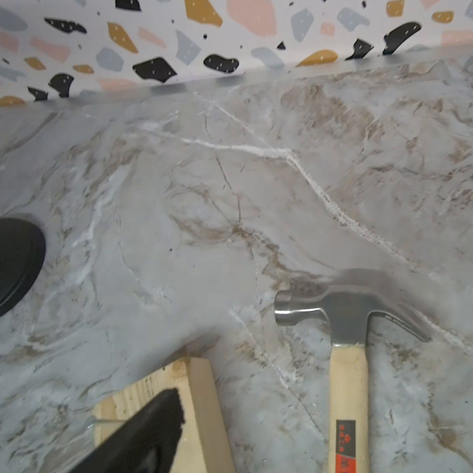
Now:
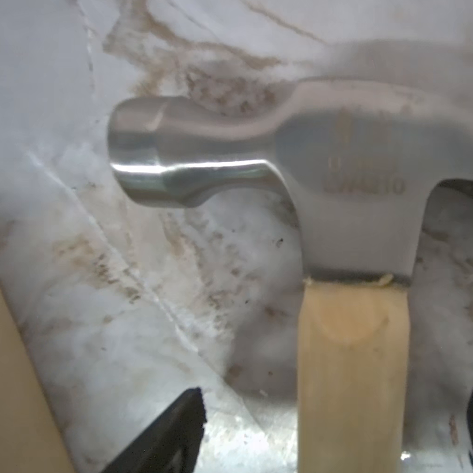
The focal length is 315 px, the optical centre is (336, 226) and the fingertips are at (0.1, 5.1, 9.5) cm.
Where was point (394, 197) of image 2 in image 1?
[357, 318]
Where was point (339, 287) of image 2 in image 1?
[343, 347]
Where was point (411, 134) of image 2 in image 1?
[361, 299]
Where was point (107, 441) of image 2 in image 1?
[245, 434]
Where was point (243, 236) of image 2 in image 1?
[308, 338]
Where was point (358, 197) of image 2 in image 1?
[347, 318]
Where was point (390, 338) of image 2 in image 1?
[359, 364]
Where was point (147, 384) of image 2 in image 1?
[266, 404]
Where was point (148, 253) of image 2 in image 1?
[271, 346]
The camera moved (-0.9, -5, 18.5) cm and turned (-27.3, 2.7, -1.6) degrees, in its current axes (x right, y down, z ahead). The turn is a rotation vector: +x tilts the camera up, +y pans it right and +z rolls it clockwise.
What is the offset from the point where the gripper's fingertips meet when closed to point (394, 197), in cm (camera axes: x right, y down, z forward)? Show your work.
Same point in image 1: (357, 318)
Lens distortion: small
Without the rotation = (357, 318) rotated by (27.3, -2.7, 1.6) degrees = (341, 165)
Shift in x = 341 - 394 = -53 px
Pixels from centre = 341 - 336 = 5 px
Depth = (focal length * move right - pixels from centre * move ahead) / shift = (315 * (-0.9) - 5 * 18.5) / (-53) = (-283.5 - 92.5) / (-53) = -376 / (-53) = 7.1 cm
Right of the camera = (x - centre x) * depth / focal length = (394 - 336) * 7.1 / 315 = 1.3 cm
Down from the camera = (y - centre y) * depth / focal length = (197 - 226) * 7.1 / 315 = -0.7 cm
From the fingertips = (right, down, depth) - fingertips = (1.3, -0.7, 7.1) - (0.1, 5.1, 9.5) = (1.2, -5.8, -2.4) cm
If I closed now, would that point be between the fingertips? no
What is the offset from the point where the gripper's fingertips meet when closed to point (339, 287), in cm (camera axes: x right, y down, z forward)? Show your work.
Same point in image 1: (343, 347)
Lens distortion: small, but non-square pixels can throw off triangulation
Depth by eye ~ 8.2 cm
Right of the camera = (x - centre x) * depth / focal length = (339 - 336) * 8.2 / 315 = 0.1 cm
Down from the camera = (y - centre y) * depth / focal length = (287 - 226) * 8.2 / 315 = 1.6 cm
From the fingertips = (right, down, depth) - fingertips = (0.1, 1.6, 8.2) - (0.1, 5.1, 9.5) = (0.0, -3.5, -1.3) cm
If I closed now, would that point be between the fingertips? no
